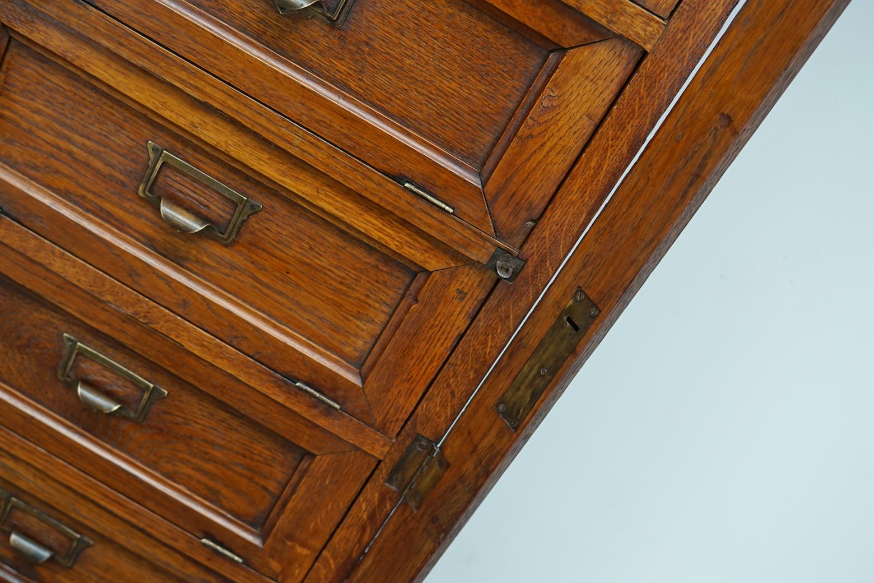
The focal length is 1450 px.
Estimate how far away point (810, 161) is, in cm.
115.3
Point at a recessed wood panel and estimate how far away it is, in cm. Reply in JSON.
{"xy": [108, 188], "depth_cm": 94.7}
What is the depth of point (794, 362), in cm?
119.0
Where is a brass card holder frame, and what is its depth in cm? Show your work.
Location: (184, 213)
Edge pixels: (145, 170), (241, 226)
Apparent size = √((241 − 145)² + (226 − 170)²) = 111 px
True size ≈ 7.2 cm
Depth = focal length × true size ÷ apparent size = 1450 × 7.2 ÷ 111 = 94.1 cm
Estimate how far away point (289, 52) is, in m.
0.903
